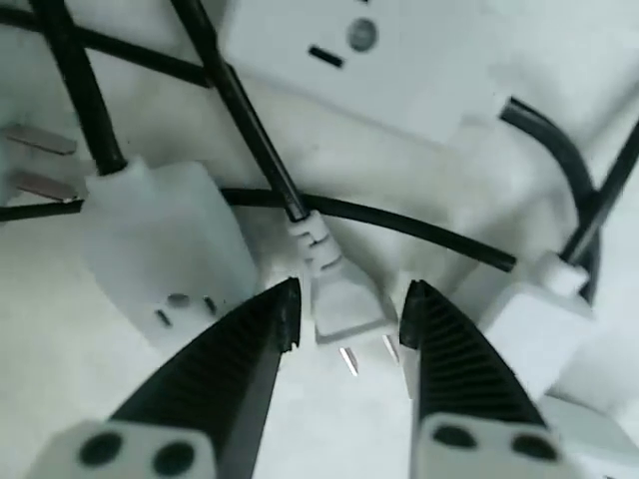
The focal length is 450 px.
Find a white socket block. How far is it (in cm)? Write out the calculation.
Pixel: (170, 258)
Edges: (100, 284), (227, 206)
Size in the image = sqrt((227 - 100)**2 + (284 - 206)**2) = 149 px
True size ~ 3.9 cm
Depth = focal length * true size / size in the image = 450 * 3.9 / 149 = 11.8 cm
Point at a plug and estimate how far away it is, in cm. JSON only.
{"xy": [351, 309], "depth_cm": 13.3}
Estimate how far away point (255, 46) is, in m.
0.104
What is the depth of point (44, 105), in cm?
12.5
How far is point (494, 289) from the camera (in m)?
0.130
